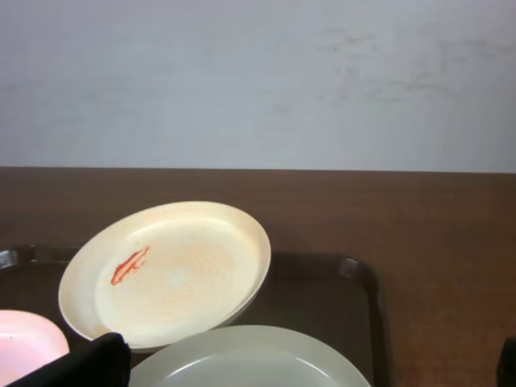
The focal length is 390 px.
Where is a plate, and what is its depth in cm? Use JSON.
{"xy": [162, 280], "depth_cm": 36.4}
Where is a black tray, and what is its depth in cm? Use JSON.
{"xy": [318, 299], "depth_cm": 35.6}
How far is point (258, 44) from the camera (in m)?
0.54
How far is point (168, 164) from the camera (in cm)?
63.9
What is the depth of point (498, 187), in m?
0.56
